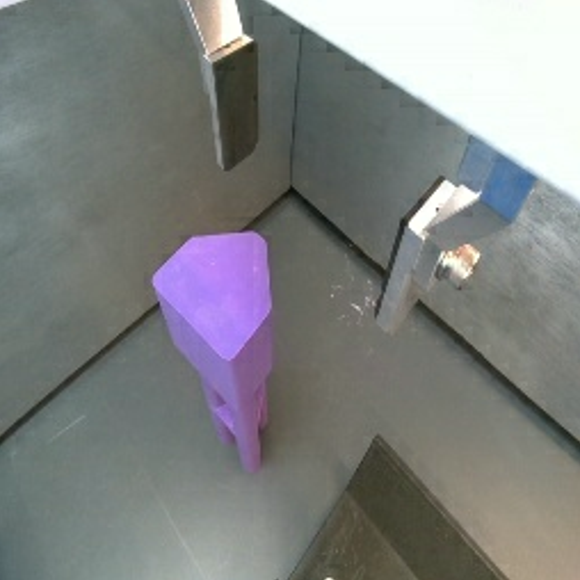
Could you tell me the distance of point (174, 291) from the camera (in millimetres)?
162

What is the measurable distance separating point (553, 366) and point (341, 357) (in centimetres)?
16.7

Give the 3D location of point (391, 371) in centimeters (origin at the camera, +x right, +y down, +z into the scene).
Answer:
(8.9, 5.3, 31.4)

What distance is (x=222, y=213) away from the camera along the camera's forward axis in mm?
368

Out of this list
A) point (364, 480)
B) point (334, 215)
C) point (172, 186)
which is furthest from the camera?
point (334, 215)

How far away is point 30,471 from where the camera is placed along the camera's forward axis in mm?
268

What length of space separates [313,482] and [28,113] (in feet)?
1.021

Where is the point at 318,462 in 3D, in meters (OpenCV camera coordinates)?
(0.022, 0.100, 0.277)

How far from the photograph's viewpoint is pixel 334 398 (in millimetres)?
302

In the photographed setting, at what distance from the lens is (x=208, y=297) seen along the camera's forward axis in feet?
0.523

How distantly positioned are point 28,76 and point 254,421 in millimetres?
269

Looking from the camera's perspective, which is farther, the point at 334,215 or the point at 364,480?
the point at 334,215

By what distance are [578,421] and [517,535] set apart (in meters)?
0.085

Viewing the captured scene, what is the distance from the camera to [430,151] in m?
0.333

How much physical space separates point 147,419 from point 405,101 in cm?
31.6

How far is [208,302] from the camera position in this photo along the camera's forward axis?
6.24 inches

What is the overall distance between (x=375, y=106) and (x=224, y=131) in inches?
10.19

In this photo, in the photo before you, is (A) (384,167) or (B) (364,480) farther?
(A) (384,167)

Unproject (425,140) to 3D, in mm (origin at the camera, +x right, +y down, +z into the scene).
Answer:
(127, -105, 334)

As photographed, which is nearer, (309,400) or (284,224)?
(309,400)

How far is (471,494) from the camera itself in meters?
0.267

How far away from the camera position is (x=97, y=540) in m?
0.248

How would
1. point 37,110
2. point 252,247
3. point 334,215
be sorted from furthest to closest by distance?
point 334,215 > point 37,110 > point 252,247
